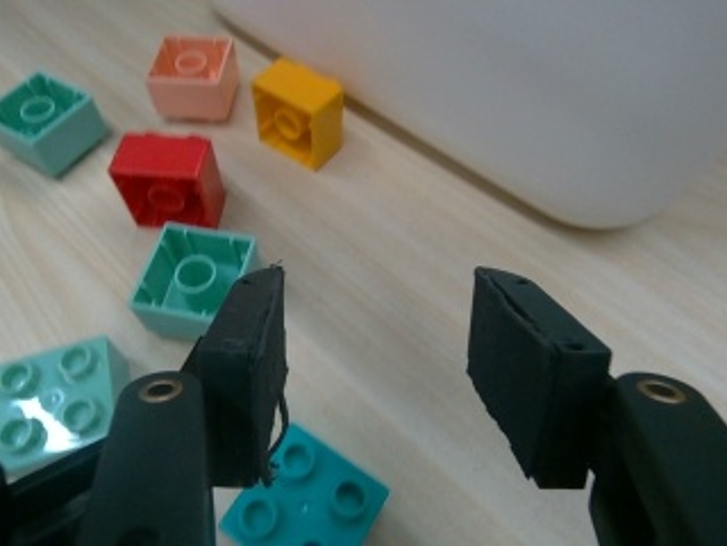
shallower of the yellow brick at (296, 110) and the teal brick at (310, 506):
the teal brick
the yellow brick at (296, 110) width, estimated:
3.8 centimetres
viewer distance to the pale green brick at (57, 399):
13.6 centimetres
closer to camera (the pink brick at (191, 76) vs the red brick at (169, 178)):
the red brick
